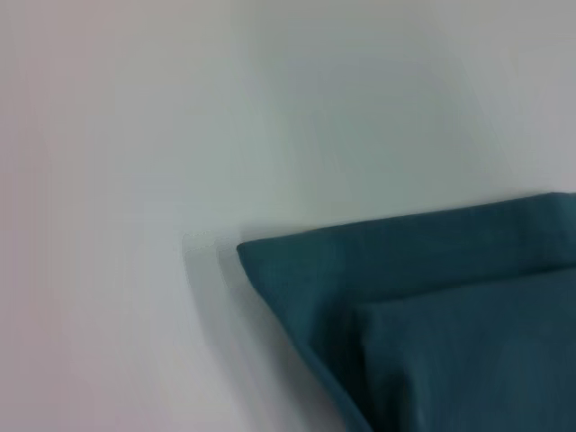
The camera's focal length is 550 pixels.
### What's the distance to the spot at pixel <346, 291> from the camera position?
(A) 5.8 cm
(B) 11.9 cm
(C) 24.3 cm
C

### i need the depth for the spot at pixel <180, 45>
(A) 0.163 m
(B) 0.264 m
B

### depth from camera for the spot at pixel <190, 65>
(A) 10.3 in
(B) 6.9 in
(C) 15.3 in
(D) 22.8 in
A

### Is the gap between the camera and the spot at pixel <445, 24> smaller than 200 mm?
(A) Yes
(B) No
B

